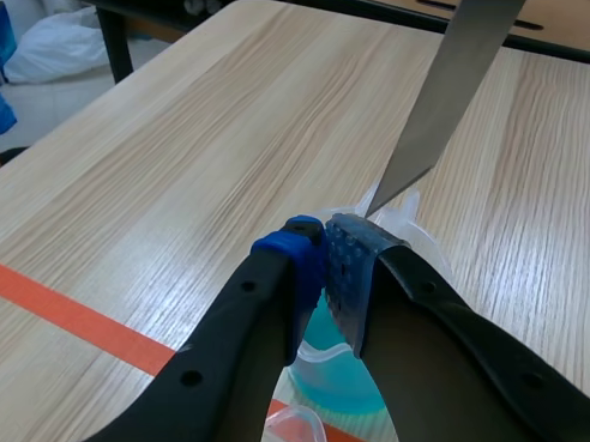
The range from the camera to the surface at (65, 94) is 196.4 centimeters.
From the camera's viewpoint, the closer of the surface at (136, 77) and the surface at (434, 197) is the surface at (434, 197).
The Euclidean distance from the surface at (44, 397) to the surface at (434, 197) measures 32.2 centimeters.
